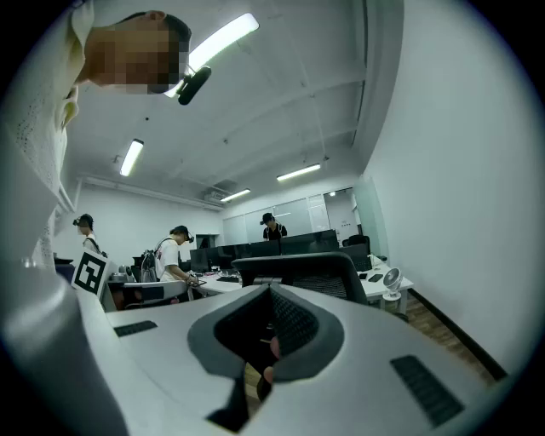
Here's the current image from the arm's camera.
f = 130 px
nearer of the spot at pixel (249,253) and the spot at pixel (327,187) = spot at pixel (249,253)
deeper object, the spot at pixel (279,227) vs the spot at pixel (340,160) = spot at pixel (340,160)
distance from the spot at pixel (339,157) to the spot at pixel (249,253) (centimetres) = 317
